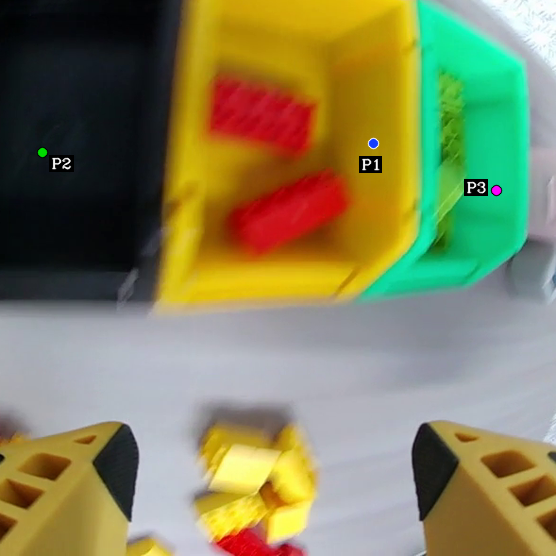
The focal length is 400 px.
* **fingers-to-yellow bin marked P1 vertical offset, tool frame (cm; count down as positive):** -4.7
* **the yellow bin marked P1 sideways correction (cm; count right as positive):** +6.1
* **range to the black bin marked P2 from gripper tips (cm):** 18.7
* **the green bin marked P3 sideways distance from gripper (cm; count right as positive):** +17.3
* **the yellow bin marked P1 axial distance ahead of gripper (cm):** 15.8
